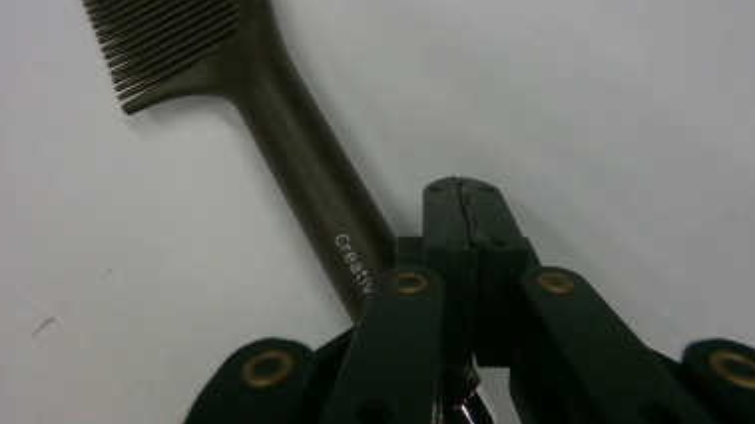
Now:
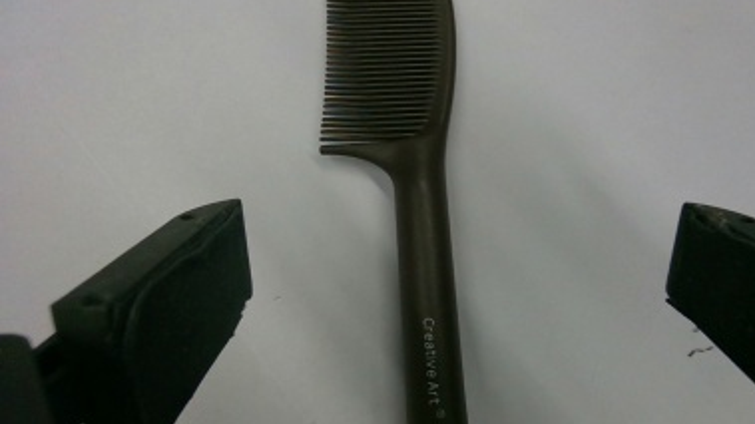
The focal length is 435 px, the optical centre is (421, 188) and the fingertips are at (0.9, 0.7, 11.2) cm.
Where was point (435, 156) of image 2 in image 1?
[266, 40]
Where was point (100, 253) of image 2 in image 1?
out of view
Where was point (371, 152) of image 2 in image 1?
[188, 81]
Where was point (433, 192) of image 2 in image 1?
[280, 84]
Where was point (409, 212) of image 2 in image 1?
[263, 122]
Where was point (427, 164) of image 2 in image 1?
[260, 54]
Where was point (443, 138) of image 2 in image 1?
[270, 21]
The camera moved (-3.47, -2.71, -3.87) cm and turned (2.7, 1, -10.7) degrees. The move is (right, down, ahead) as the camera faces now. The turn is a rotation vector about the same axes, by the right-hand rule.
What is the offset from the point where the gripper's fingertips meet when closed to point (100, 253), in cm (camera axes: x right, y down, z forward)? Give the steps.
Same point in image 1: out of view, so can't triangulate
Depth by eye ≈ 14.4 cm
Right of the camera ≈ -10.8 cm
Down from the camera ≈ 2.2 cm
From the fingertips = (right, down, depth) - fingertips = (-10.8, 2.2, 14.4) - (0.9, 0.7, 11.2) = (-11.7, 1.5, 3.2) cm
Is that point where the fingertips would close? no
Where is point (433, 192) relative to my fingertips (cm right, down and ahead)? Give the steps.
Same point in image 1: (280, 84)
Lens distortion: small
Corrected for the turn = (280, 84) rotated by (-2.7, -1, 10.7) degrees = (293, 80)
Disparity in x = 293 - 433 = -140 px
Pixels from centre = 293 - 421 = -128 px
Depth = (focal length × move right - pixels from centre × move ahead) / disparity = (435 × (-3.47) - (-128) × (-3.87)) / (-140) = (-1509.45 - 495.36) / (-140) = -2004.81 / (-140) = 14.3 cm
Right of the camera = (x - centre x) × depth / focal length = (433 - 421) × 14.3 / 435 = 0.4 cm
Down from the camera = (y - centre y) × depth / focal length = (192 - 188) × 14.3 / 435 = 0.1 cm
From the fingertips = (right, down, depth) - fingertips = (0.4, 0.1, 14.3) - (0.9, 0.7, 11.2) = (-0.5, -0.6, 3.1) cm
Is that point where the fingertips would close? no
